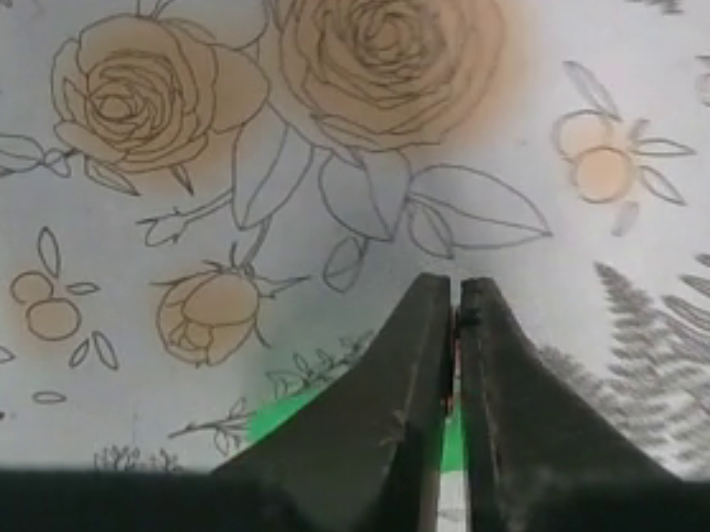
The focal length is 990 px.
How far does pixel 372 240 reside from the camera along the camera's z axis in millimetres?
172

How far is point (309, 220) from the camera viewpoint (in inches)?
6.72

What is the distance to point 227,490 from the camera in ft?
0.120

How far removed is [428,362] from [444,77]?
0.066 meters

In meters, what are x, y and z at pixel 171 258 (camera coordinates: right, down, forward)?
(-0.031, -0.002, 0.173)

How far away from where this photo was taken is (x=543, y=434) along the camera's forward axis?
8.9 centimetres

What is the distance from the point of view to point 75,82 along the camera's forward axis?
0.163 metres

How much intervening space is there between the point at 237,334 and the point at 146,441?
2.6 cm

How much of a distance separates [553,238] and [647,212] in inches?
0.68

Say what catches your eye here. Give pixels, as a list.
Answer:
- green-headed key (278, 413)

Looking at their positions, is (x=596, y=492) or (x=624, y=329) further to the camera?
(x=624, y=329)

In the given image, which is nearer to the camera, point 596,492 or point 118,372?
point 596,492

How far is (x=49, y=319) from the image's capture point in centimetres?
17.7

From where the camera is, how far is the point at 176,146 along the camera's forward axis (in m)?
0.166

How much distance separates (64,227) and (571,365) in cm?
9.1

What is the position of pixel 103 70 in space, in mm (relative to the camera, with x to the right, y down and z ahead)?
(-40, -32, 162)

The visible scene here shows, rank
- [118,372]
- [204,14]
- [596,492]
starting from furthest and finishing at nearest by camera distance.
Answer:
[118,372] → [204,14] → [596,492]

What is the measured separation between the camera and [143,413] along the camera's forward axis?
0.600 feet
